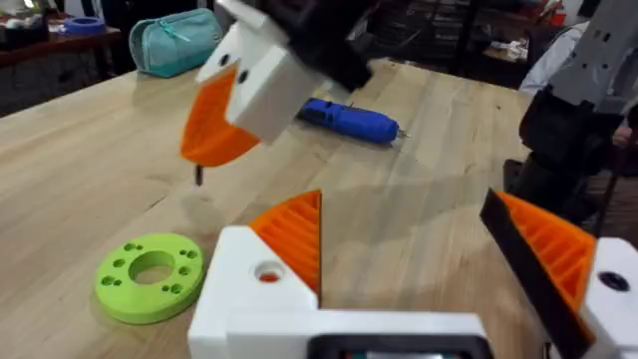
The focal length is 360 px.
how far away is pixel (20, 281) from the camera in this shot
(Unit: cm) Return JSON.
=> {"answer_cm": 31.6}
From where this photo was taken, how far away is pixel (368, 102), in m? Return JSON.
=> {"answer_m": 0.717}
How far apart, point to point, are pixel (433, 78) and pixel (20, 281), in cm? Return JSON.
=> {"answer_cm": 84.9}
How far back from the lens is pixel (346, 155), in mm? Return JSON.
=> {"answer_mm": 546}
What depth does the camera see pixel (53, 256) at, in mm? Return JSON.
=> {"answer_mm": 340}
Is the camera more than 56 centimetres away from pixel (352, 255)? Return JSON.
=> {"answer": false}
